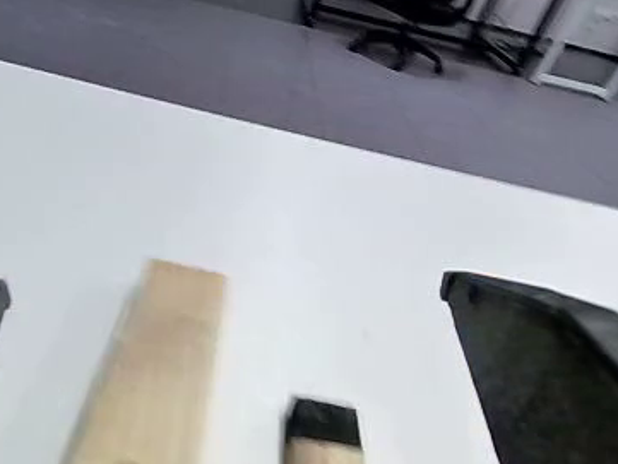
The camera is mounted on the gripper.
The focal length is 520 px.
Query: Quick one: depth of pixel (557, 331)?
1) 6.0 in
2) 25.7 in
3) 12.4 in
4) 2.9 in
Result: 4
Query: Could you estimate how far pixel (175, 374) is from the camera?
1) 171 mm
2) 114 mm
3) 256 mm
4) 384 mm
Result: 1
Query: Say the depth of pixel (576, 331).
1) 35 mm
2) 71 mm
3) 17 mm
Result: 2
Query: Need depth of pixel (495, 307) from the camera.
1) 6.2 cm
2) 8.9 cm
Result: 2
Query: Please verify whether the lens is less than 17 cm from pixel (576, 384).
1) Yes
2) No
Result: 1
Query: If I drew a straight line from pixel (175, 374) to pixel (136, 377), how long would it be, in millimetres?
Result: 13 mm
